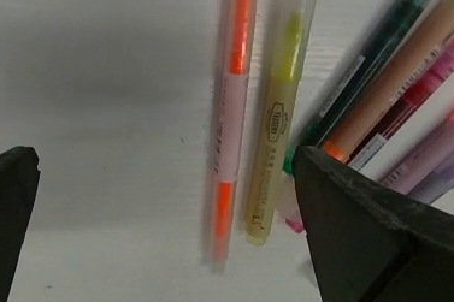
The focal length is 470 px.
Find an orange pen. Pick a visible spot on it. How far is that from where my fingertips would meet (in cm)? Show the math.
Where the fingertips would meet: at (164, 155), depth ≈ 14.9 cm
Orange pen: at (234, 86), depth ≈ 18.4 cm
Forward = object depth - fingertip depth = 18.4 - 14.9 = 3.5 cm
Right of the fingertips ≈ 2.6 cm
Down from the fingertips ≈ -2.3 cm
Straight-line distance = sqrt(forward^2 + right^2 + down^2) = sqrt(3.5^2 + 2.6^2 + (-2.3)^2) = 4.9 cm
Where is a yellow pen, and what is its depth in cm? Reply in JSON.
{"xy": [279, 110], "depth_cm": 18.8}
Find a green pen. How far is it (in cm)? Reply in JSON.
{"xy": [398, 36], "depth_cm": 18.6}
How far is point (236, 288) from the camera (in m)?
0.235
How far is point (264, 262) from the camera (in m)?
0.231
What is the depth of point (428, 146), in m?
0.216
